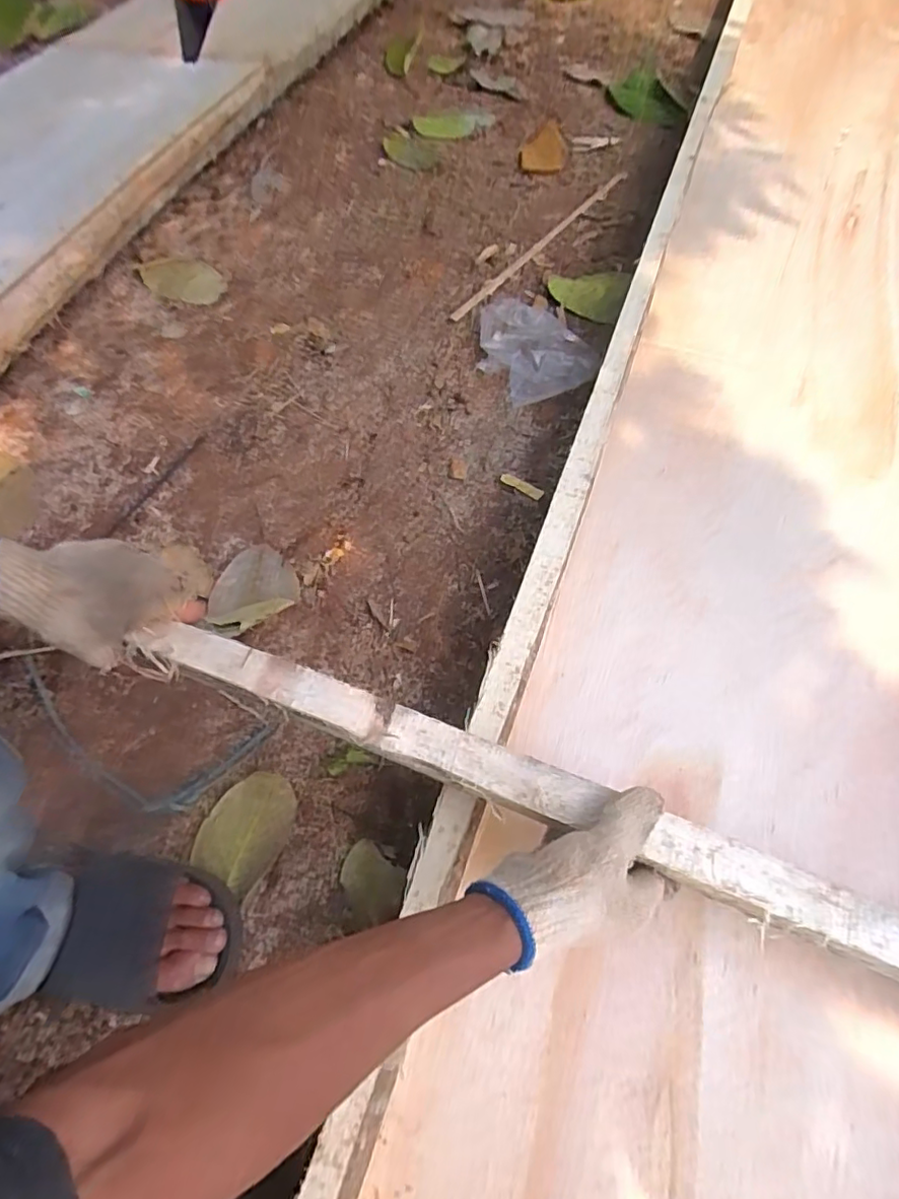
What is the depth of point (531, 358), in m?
0.779
